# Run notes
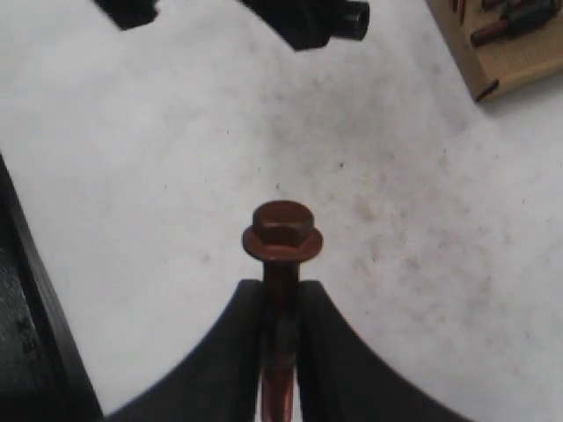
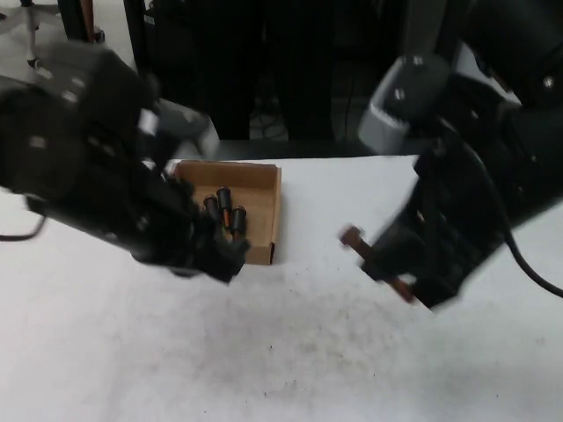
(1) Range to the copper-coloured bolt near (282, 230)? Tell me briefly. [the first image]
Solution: Close to 10.3 cm.
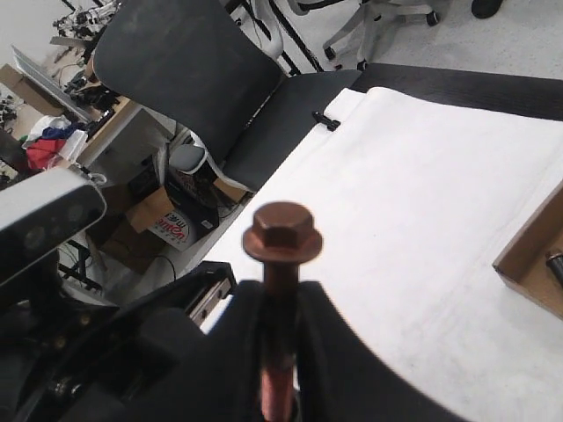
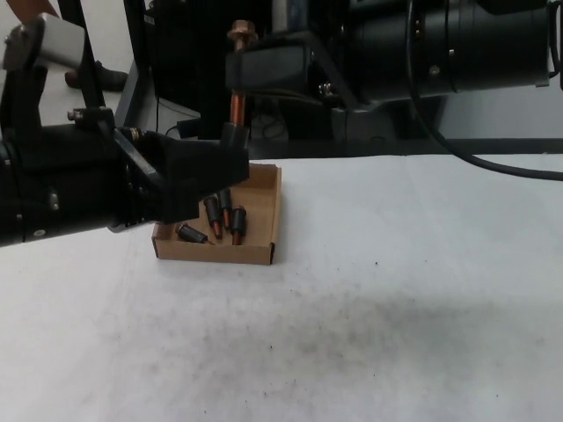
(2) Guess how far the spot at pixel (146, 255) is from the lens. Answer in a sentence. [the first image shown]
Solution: I'd estimate 35.0 cm.
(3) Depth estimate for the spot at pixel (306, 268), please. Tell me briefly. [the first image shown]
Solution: Looks like 33.8 cm.
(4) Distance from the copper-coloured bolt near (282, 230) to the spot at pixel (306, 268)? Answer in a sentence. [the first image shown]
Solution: It comes to 24.2 cm.
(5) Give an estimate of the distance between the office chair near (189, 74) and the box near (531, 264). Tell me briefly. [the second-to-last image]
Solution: Roughly 126.5 cm in a straight line.
